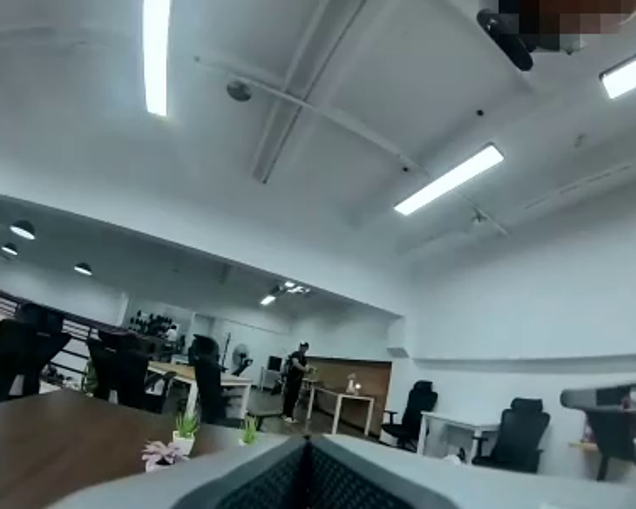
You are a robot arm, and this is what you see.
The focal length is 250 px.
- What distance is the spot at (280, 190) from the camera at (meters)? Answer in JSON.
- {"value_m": 3.48}
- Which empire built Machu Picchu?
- The Inca Empire.
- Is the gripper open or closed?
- I can't tell, because the gripper's jaws aren't clearly visible.
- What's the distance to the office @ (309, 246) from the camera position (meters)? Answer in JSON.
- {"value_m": 3.43}
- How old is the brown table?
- Can't tell from the photo.
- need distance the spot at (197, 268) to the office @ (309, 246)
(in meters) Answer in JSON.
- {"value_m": 2.34}
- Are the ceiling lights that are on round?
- No, the bright ones overhead are long and rectangular.
